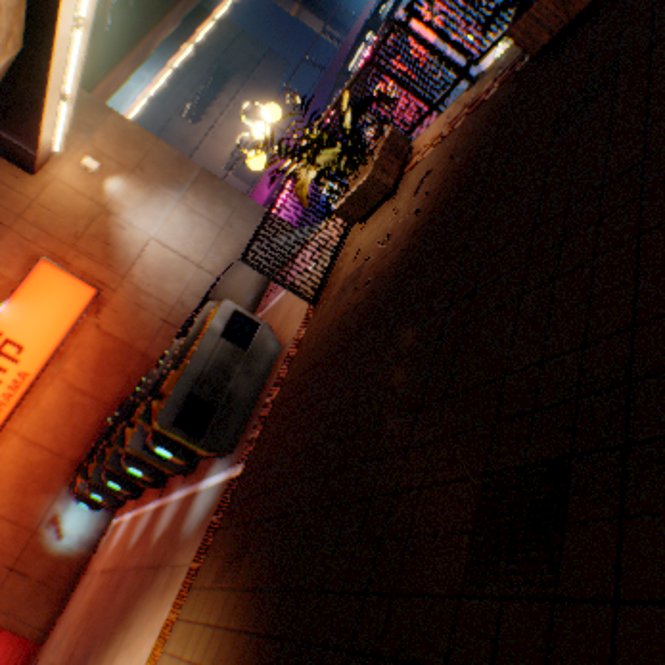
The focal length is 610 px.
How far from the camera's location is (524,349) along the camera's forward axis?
3.48 m

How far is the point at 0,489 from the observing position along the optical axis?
1368cm

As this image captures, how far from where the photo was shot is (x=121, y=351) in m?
15.7

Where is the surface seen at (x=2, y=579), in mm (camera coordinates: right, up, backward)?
(-6673, -4890, -13285)

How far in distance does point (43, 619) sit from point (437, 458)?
1270 centimetres

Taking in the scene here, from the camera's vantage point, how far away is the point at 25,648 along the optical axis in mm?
13303

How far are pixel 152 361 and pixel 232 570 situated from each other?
1091 cm

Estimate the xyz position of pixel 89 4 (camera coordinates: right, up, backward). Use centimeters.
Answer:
(-500, 677, -1189)

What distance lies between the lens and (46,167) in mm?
16154

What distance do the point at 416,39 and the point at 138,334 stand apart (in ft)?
37.2

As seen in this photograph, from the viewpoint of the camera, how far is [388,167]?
7886mm

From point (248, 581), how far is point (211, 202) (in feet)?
47.5

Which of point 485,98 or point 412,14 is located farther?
point 412,14

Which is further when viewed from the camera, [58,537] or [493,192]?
[58,537]

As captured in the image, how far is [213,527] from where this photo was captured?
7021mm

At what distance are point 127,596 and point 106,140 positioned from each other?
12.8m

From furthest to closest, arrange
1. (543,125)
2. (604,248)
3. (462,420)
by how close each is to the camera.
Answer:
(543,125)
(462,420)
(604,248)

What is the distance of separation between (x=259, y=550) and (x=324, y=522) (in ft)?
3.65

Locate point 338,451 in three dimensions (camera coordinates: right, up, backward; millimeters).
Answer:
(51, -914, -5086)

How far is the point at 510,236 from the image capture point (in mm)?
4332

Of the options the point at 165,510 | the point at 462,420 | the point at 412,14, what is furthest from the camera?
the point at 165,510

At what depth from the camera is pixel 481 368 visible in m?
3.77
